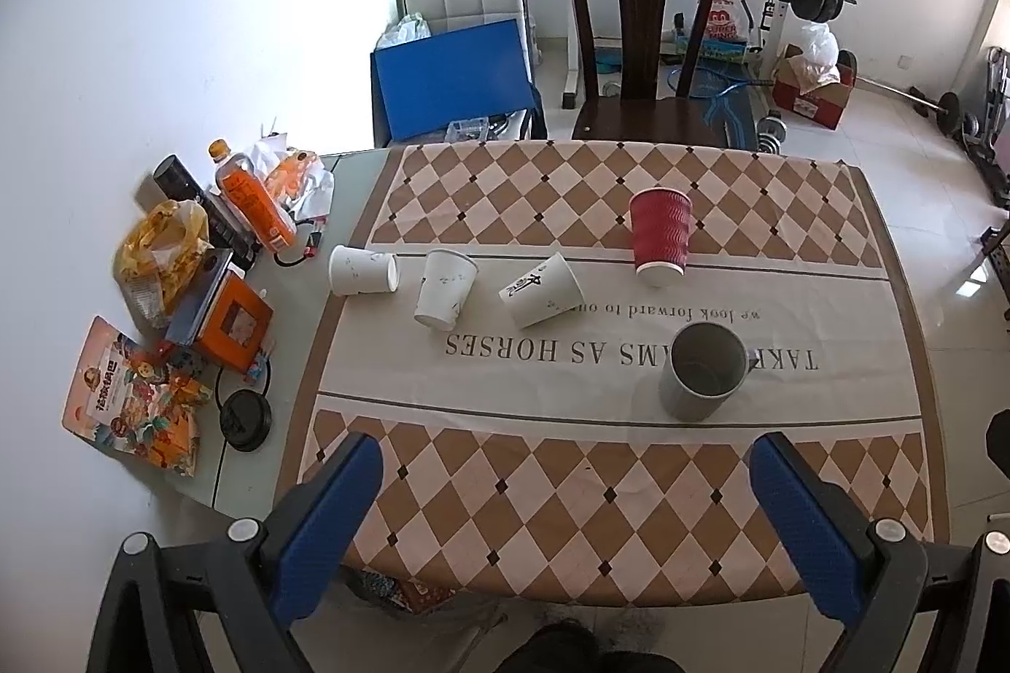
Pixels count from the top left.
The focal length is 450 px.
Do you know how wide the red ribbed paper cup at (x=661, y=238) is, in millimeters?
78 mm.
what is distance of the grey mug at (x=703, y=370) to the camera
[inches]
19.5 in.
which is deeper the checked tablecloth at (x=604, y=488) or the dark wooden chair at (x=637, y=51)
The dark wooden chair.
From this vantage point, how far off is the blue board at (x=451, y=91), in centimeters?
120.2 cm.
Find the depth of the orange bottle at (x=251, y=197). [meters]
0.561 m.
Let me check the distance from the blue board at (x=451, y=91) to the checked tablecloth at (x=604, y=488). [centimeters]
117.6 cm.
